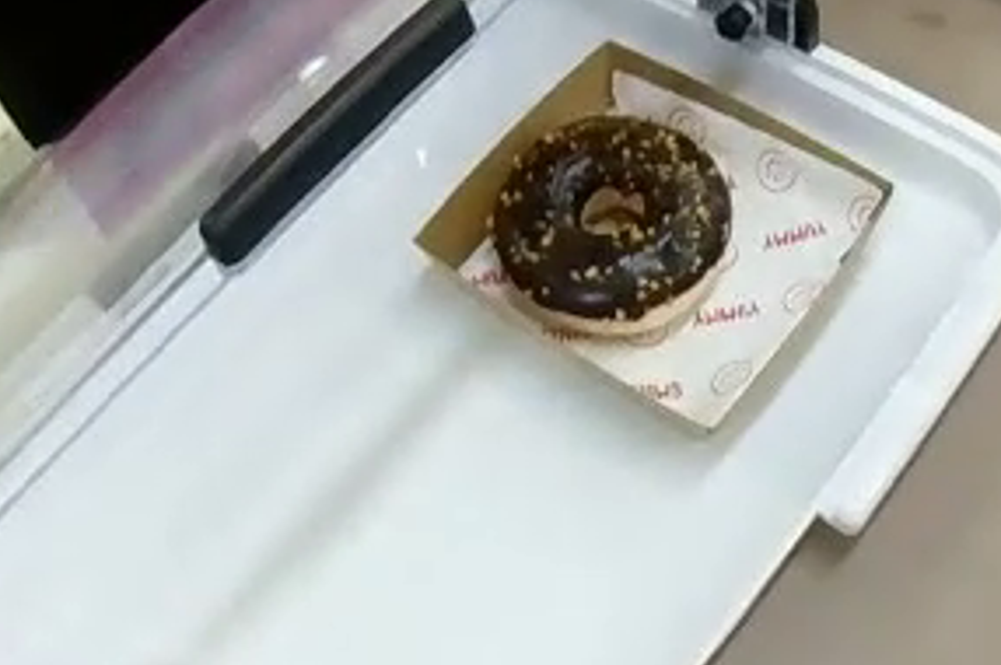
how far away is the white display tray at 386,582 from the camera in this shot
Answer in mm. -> 456mm
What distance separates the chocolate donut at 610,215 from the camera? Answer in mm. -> 488mm
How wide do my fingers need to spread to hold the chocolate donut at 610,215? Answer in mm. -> 91mm
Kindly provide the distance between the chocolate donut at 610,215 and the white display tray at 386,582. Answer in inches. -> 6.5in
